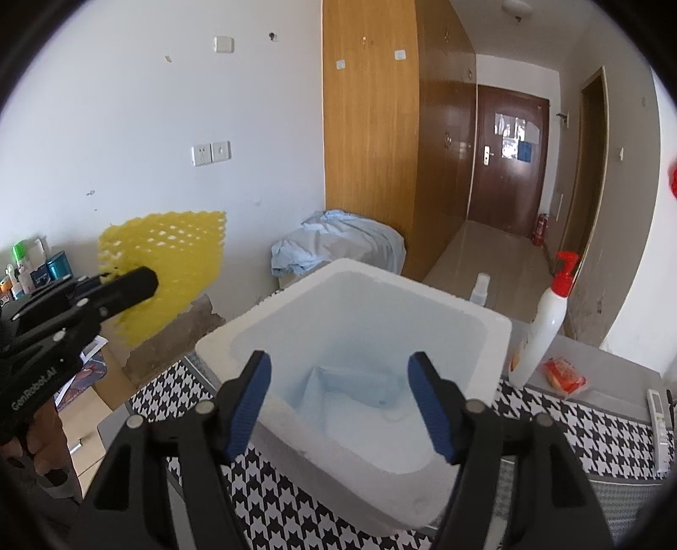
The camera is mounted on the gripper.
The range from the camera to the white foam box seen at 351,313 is 25.7 cm.
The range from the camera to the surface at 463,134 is 199.2 cm.
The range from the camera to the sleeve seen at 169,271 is 13.3 cm.
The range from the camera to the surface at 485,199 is 303.5 cm.
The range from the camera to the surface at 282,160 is 119.4 cm.
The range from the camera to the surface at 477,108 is 245.9 cm.
